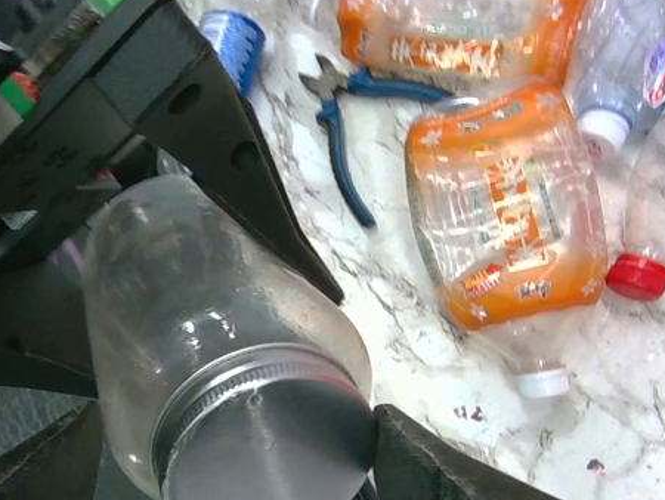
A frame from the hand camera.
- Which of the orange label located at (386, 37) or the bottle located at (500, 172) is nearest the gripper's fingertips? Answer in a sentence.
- Of the bottle located at (500, 172) and the orange label located at (386, 37), the fingertips are closer to the bottle.
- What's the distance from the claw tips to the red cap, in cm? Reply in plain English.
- Straight-line range from the fingertips to the red cap: 30.6 cm.
